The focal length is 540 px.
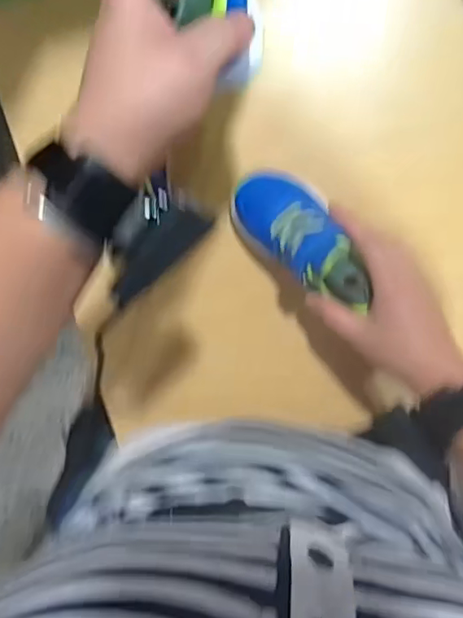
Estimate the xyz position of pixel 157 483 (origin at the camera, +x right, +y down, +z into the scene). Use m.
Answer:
(-0.049, 0.117, 0.379)

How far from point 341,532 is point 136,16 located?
0.868 feet

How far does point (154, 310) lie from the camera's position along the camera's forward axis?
1.722ft

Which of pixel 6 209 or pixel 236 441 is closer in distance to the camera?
pixel 6 209

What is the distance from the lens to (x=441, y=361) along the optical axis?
0.408m

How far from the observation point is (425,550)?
0.351 metres

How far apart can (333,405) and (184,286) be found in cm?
18.3

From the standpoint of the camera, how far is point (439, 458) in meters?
0.435

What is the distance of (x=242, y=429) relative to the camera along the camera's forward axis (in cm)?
43.1

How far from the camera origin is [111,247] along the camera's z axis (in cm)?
30.5

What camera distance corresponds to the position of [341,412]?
0.519 meters

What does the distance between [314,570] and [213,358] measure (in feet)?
1.110

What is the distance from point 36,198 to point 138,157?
53mm

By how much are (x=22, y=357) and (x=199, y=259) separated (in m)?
0.253

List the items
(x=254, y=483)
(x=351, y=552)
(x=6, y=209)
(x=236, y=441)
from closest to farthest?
(x=351, y=552)
(x=6, y=209)
(x=254, y=483)
(x=236, y=441)

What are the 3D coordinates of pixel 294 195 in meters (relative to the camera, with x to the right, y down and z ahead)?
(0.055, -0.097, 0.456)

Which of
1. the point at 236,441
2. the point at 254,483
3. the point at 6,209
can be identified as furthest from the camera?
the point at 236,441

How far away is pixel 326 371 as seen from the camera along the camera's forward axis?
52.2cm

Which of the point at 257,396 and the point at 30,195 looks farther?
the point at 257,396

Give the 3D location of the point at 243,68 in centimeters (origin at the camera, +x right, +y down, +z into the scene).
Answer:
(0.8, -15.1, 33.1)

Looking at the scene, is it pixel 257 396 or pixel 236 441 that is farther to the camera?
pixel 257 396

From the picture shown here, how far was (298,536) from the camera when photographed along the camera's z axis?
223 mm

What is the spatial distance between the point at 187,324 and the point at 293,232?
0.493ft
